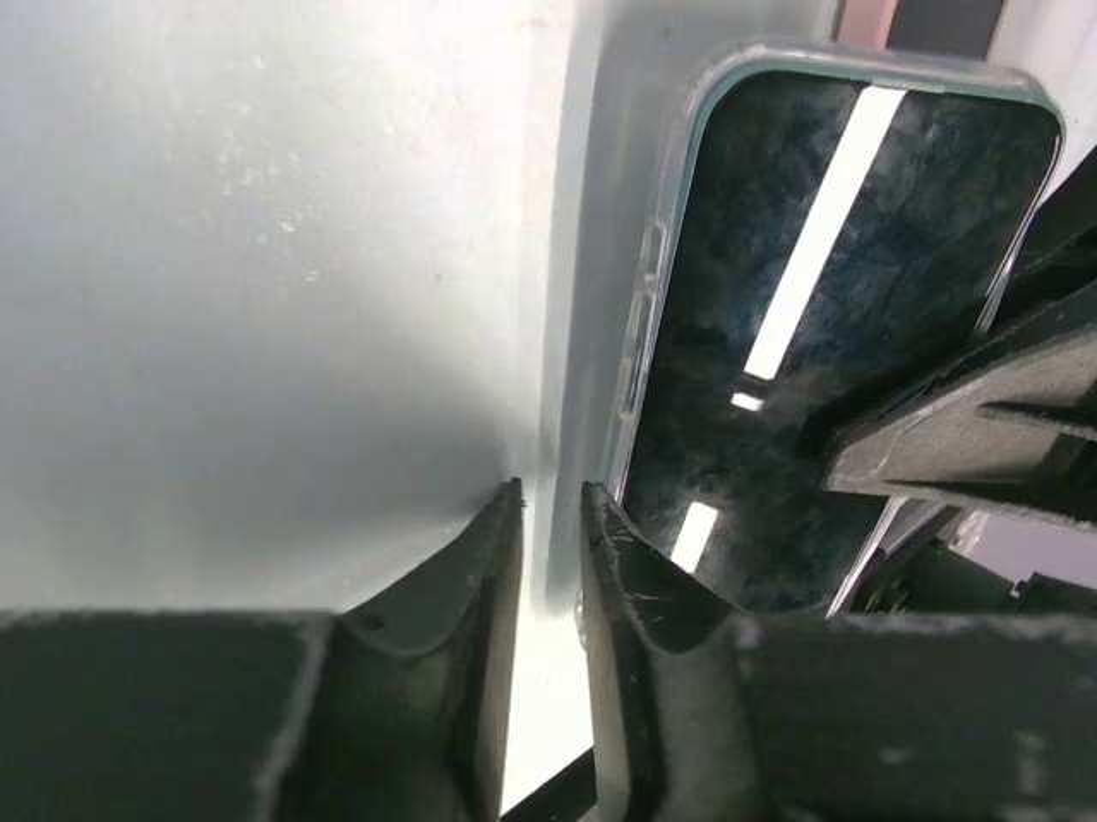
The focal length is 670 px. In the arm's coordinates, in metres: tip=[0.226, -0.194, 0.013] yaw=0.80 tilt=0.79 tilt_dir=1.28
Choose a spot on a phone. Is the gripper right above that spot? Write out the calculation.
Phone: at (847, 196)
Spot straight below the gripper: (528, 483)
Offset right in the picture: about 0.050 m
Offset up in the picture: about 0.063 m
Picture right, in the arm's axes = (cos(yaw), sin(yaw)) = (cos(0.80), sin(0.80)) = (0.697, 0.717)
Picture up, in the arm's axes = (-sin(yaw), cos(yaw)) = (-0.717, 0.697)
Move = offset right * picture right + offset up * picture up = 0.050 * (0.697, 0.717) + 0.063 * (-0.717, 0.697) = (-0.010, 0.080) m
Goal = tip + move = (0.226, -0.194) + (-0.010, 0.080) = (0.216, -0.114) m
Length of the move = sqrt((-0.010)^2 + 0.080^2) = 0.081 m
Lined up (within 0.02 m)? 0.081 >= 0.02, so no
